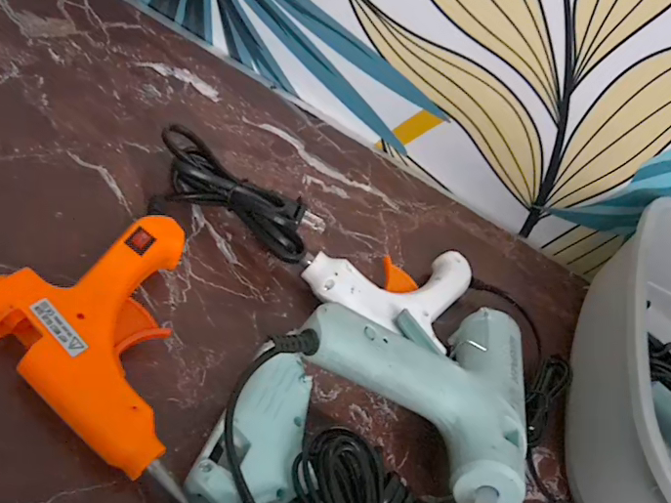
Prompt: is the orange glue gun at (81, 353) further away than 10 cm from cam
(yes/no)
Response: Yes.

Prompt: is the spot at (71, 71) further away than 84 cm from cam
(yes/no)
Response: No.

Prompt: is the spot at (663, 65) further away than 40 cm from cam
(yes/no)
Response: Yes.

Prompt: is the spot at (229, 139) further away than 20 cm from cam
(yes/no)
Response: Yes.

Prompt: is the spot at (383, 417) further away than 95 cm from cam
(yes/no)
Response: No.

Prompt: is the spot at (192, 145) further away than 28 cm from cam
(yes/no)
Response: Yes.

